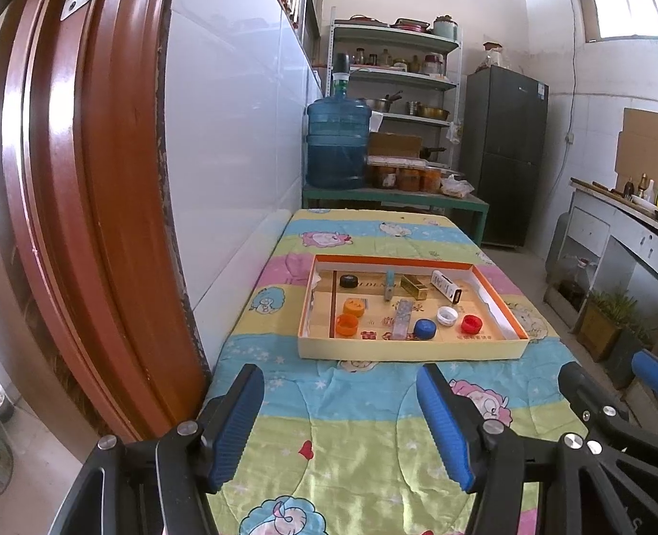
- distance from camera to the shallow cardboard tray at (407, 351)? Answer in millimeters. A rough figure will do. Return JSON.
- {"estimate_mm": 319}
- Need depth of the blue cap at (425, 328) from the camera. Answer in millimeters. A rough figure will do. Return JSON.
- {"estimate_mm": 363}
- How far does the gold box at (415, 286) sit from the point at (287, 452)? Answer in millimeters. A rough figure will do. Return JSON.
- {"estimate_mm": 312}
- What's the additional depth of the black cap at (348, 282) compared with the red cap at (470, 324)? Answer in millimeters. A rough figure will do. Return JSON.
- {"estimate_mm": 93}
- how far away is the white cap at (446, 315) from the camera in this shot
Answer in millimeters. A rough figure will do. Return JSON.
- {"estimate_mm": 402}
- I want to know how far the white box at (446, 285) is from the camera. Answer in millimeters. A rough figure will do. Return JSON.
- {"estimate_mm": 453}
